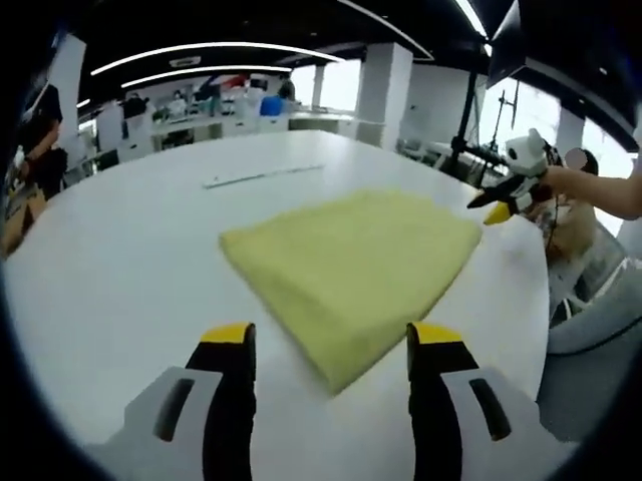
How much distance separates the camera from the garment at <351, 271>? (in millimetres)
216 mm.

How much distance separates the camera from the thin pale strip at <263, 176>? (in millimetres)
419 mm.

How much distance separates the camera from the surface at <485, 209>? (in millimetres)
444 mm.

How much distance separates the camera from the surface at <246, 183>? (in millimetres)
382 mm.

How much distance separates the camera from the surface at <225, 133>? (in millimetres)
1831 mm.

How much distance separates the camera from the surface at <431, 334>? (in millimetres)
90 mm.

